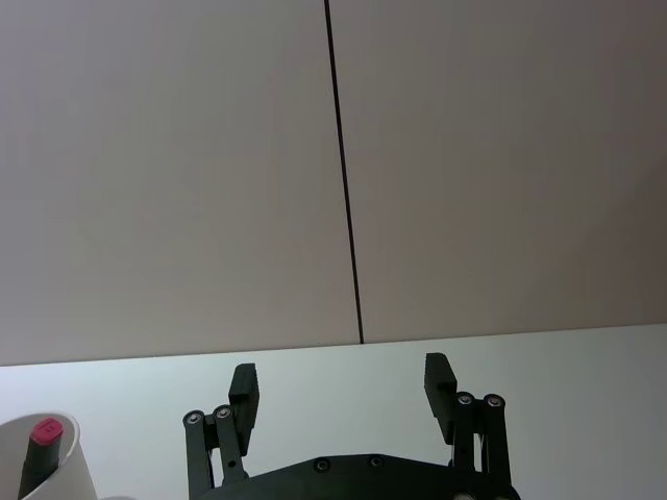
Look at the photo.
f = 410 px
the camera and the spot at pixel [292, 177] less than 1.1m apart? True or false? True.
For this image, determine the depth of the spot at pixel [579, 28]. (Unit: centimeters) 36.2cm.
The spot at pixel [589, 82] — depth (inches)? 15.0in.
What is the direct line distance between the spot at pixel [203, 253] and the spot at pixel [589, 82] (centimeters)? 44.6cm.
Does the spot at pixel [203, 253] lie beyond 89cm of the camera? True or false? False.
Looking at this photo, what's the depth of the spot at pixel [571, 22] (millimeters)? 361mm.
